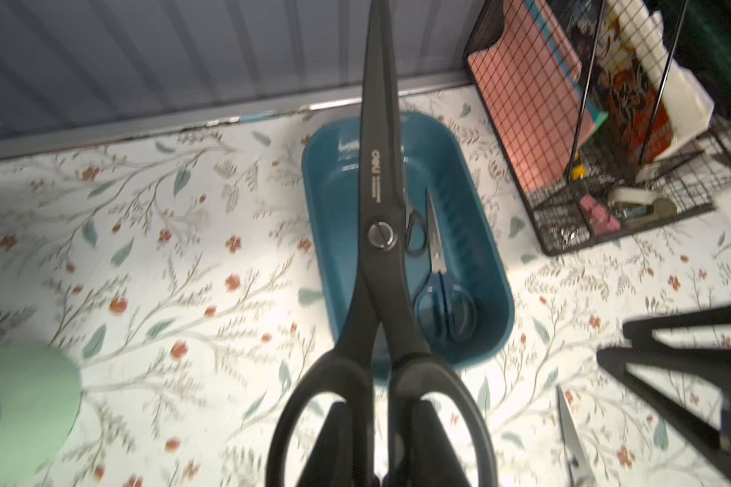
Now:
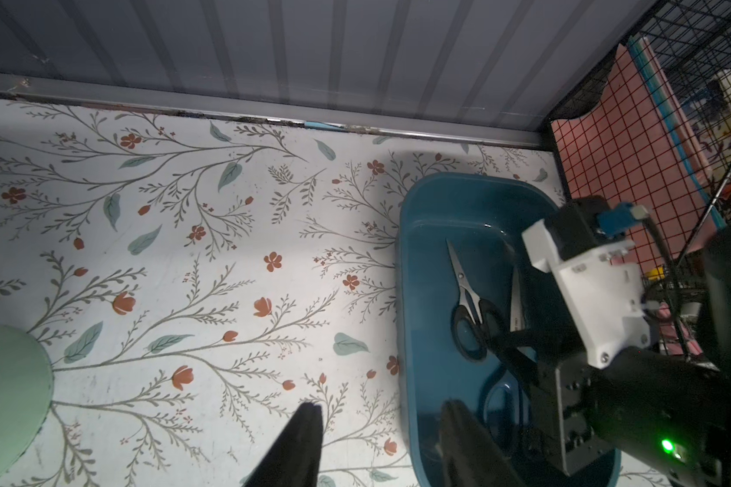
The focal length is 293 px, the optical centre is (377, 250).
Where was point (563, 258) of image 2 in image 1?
moved
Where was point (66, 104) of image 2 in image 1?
[29, 156]
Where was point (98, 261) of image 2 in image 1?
[89, 278]
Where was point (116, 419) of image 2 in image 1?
[135, 392]
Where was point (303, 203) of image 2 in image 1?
[250, 189]
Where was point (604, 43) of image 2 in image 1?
out of view
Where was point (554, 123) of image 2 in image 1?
[469, 58]
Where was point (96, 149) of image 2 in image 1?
[63, 188]
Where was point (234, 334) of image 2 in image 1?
[213, 309]
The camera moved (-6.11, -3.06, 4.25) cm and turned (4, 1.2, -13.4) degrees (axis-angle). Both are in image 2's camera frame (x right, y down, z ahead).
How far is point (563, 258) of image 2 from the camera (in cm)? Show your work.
Same point in image 1: it moved, so can't triangulate
Estimated depth ≈ 18.0 cm
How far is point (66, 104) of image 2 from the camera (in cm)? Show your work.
Same point in image 1: (29, 156)
Lens distortion: small, but non-square pixels can throw off triangulation
Estimated depth ≈ 27.9 cm
